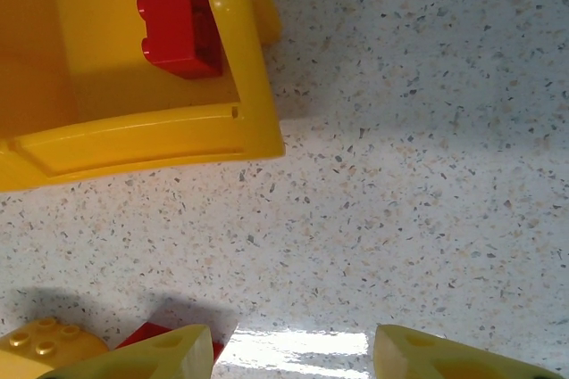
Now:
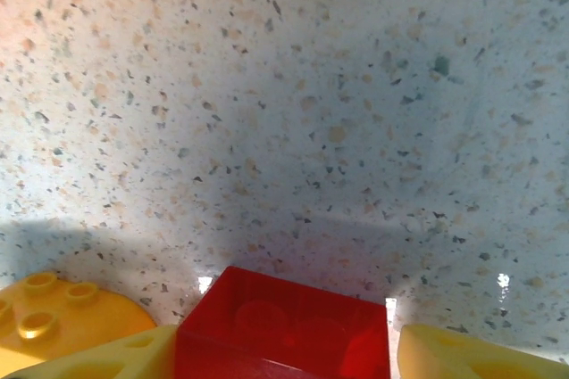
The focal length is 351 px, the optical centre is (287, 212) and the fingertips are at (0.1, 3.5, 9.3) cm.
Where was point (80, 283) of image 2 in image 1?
[69, 325]
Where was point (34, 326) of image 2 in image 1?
[44, 348]
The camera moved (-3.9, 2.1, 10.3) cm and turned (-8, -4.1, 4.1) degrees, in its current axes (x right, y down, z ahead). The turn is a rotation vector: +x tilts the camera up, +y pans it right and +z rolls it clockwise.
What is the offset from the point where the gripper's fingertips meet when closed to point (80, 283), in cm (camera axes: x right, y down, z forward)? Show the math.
Match in image 1: (69, 325)
Lens distortion: small
With the camera's turn undone = (69, 325) rotated by (8, 4.1, -4.1) degrees = (116, 283)
Disparity in x = 116 - 80 = 36 px
Pixels from centre = 116 - 287 = -171 px
Depth = (focal length * move right - pixels from centre * move ahead) / disparity = (351 * (-3.9) - (-171) * 10.3) / 36 = (-1368.9 - (-1761.3)) / 36 = 392.4 / 36 = 10.9 cm
Right of the camera = (x - centre x) * depth / focal length = (80 - 287) * 10.9 / 351 = -6.4 cm
Down from the camera = (y - centre y) * depth / focal length = (283 - 212) * 10.9 / 351 = 2.2 cm
Offset = (right, down, depth) - fingertips = (-6.4, 2.2, 10.9) - (0.1, 3.5, 9.3) = (-6.5, -1.3, 1.6) cm
Between the fingers? no
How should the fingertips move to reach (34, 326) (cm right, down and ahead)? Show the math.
Match in image 1: (44, 348)
Lens distortion: small
With the camera's turn undone = (44, 348) rotated by (8, 4.1, -4.1) degrees = (97, 304)
Disparity in x = 97 - 34 = 63 px
Pixels from centre = 97 - 287 = -190 px
Depth = (focal length * move right - pixels from centre * move ahead) / disparity = (351 * (-3.9) - (-190) * 10.3) / 63 = (-1368.9 - (-1957)) / 63 = 588.1 / 63 = 9.3 cm
Right of the camera = (x - centre x) * depth / focal length = (34 - 287) * 9.3 / 351 = -6.7 cm
Down from the camera = (y - centre y) * depth / focal length = (326 - 212) * 9.3 / 351 = 3.0 cm
Offset = (right, down, depth) - fingertips = (-6.7, 3.0, 9.3) - (0.1, 3.5, 9.3) = (-6.8, -0.5, 0.0) cm
Between the fingers? no
